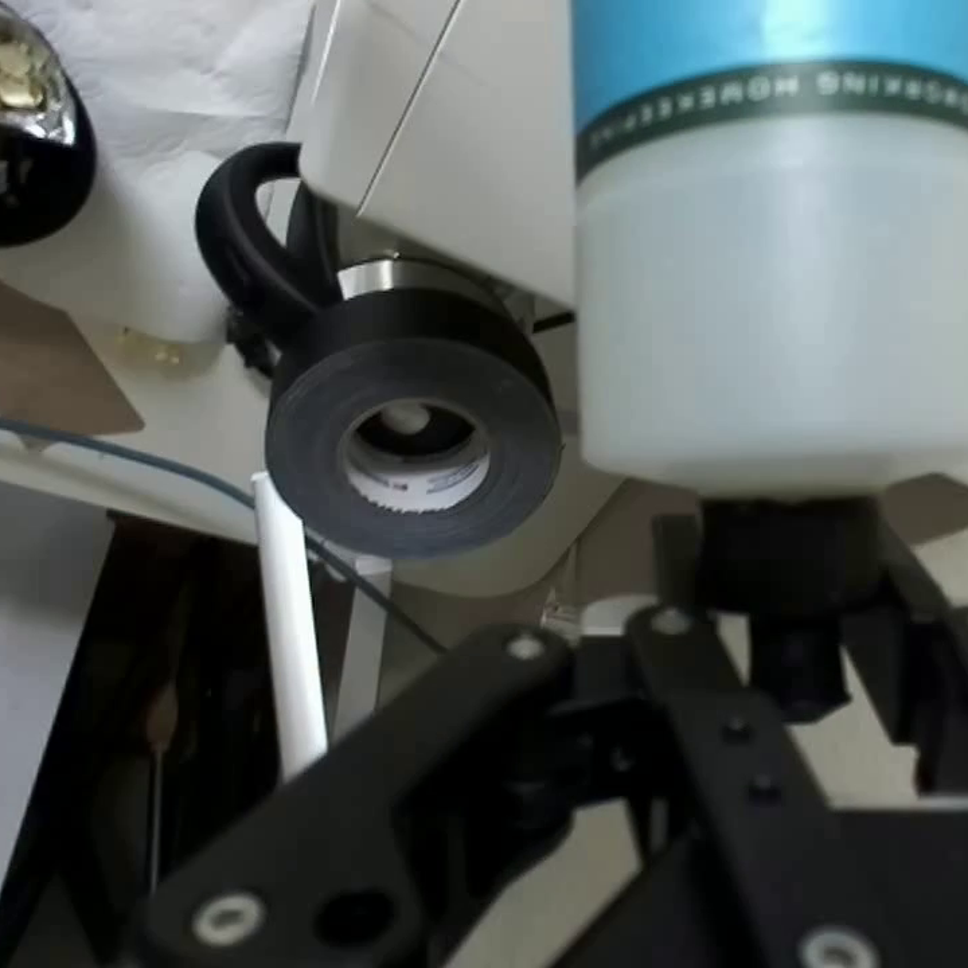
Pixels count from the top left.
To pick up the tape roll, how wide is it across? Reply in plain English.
Close to 145 mm.

